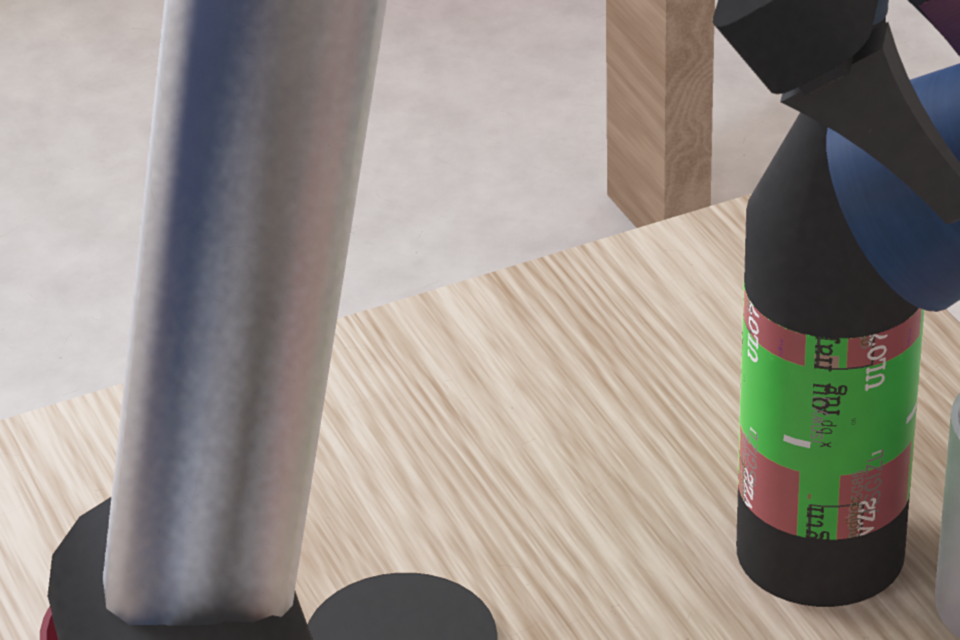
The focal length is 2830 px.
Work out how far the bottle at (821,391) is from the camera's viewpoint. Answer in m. 1.18 metres.
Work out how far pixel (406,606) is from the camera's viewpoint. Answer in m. 1.25 metres.
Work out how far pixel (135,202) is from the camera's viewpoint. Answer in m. 2.86 metres.
